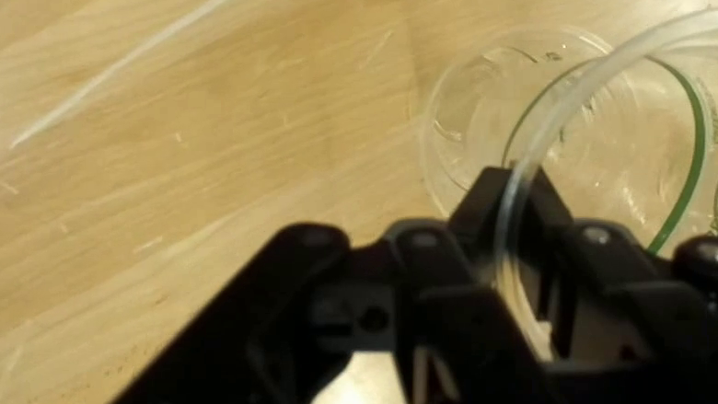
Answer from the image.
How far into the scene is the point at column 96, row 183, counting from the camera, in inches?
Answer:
14.5 inches.
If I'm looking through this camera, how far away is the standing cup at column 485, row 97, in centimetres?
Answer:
36.7 centimetres.
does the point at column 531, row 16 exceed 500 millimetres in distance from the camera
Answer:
No.
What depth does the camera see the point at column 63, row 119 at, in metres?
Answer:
0.357 metres.
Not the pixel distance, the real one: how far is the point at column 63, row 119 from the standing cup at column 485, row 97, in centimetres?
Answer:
22.3 centimetres.
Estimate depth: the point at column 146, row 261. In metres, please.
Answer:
0.385 metres.
